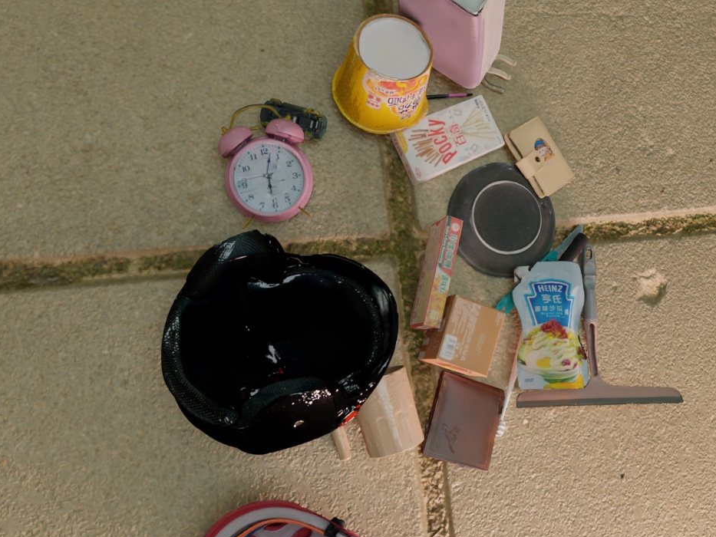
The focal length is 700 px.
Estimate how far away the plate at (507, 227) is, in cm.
106.3
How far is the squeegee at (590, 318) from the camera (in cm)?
107.9
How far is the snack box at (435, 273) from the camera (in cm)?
99.2
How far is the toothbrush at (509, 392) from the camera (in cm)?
104.3
